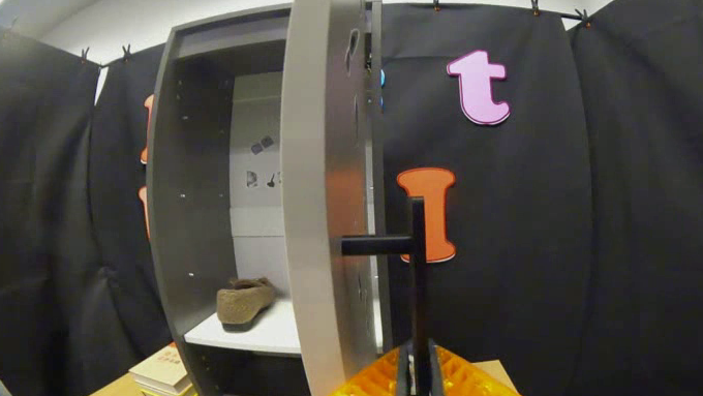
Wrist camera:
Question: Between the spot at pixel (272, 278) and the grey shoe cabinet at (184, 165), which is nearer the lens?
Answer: Pretty sure it's the grey shoe cabinet at (184, 165).

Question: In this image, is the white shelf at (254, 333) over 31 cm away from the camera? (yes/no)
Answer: Yes

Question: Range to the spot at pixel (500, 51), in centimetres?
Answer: It's roughly 85.1 cm from the lens.

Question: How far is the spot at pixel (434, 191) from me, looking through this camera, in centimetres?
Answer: 85.7 cm or so.

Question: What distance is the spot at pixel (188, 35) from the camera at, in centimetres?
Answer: I'd say 49.5 cm.

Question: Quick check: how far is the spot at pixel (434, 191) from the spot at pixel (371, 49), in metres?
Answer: Just about 0.513 m.

